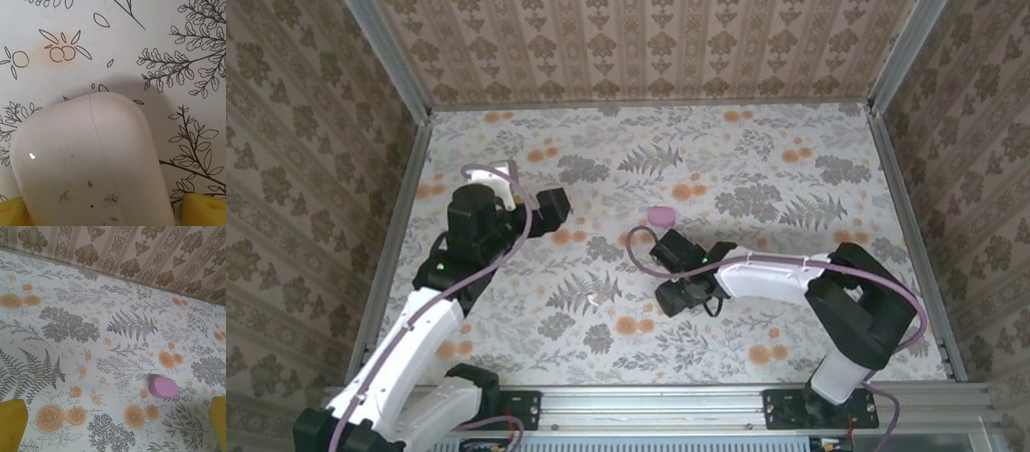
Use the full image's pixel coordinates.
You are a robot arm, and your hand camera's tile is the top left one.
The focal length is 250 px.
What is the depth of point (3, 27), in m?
0.08
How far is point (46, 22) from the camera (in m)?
0.08
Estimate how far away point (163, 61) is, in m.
0.09
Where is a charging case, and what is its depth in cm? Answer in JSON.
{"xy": [92, 170], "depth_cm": 7.5}
